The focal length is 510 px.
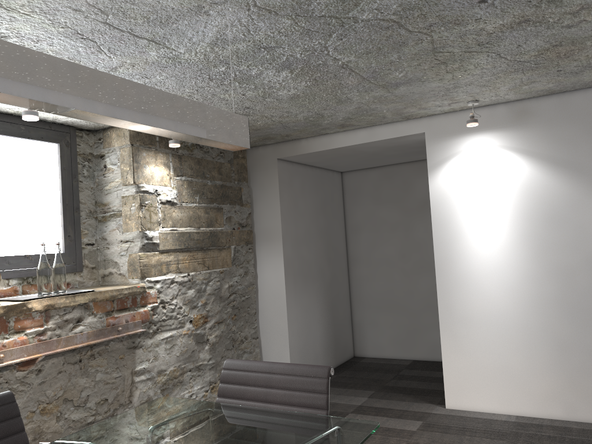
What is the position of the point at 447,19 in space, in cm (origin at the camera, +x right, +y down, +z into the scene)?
(62, -83, 209)

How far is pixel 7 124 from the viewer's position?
3020mm

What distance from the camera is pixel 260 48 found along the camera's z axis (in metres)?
2.28

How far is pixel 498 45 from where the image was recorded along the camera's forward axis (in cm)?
244

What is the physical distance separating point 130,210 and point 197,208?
59cm

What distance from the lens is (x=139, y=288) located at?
3303 mm

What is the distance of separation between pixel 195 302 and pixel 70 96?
9.05 ft

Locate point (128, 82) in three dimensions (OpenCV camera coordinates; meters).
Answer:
(-0.44, -0.37, 1.35)

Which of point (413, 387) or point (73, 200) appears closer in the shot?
point (73, 200)

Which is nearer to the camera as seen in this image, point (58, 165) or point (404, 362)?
point (58, 165)

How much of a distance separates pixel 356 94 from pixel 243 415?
2.05m

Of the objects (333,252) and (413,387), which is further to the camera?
(333,252)

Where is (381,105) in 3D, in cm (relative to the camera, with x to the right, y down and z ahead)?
(57, -77, 341)

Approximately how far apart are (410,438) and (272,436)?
2008 millimetres

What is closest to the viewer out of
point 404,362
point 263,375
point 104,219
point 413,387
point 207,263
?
point 263,375

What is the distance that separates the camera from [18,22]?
1875 mm

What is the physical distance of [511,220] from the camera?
3.52m

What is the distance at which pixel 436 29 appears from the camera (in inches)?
86.0

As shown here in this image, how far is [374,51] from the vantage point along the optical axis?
2400mm

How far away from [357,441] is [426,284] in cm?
389

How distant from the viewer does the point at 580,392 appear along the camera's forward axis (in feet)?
10.9

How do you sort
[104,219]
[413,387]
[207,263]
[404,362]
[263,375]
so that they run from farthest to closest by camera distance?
[404,362], [413,387], [207,263], [104,219], [263,375]

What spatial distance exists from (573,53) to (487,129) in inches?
39.6
